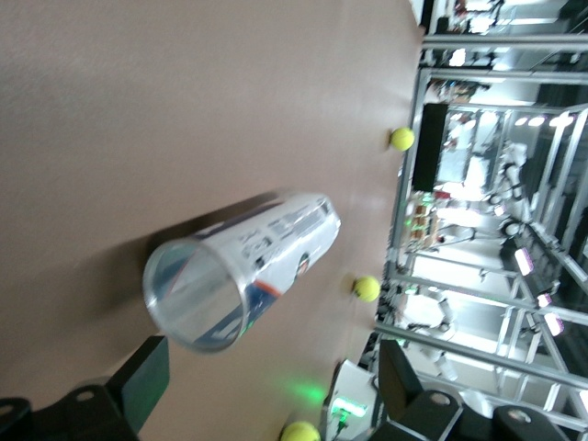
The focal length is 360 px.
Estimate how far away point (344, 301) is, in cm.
87.3
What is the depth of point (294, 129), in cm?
40.8
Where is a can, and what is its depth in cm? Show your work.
Location: (211, 280)
Opposite edges: (226, 221), (263, 313)
Size in pixels = √((263 - 226)² + (313 - 221)²) = 99 px
Physical size ≈ 6.4 cm
Depth = focal length · physical size / size in pixels = 360 · 6.4 / 99 = 23.3 cm
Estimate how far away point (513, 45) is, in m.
1.23
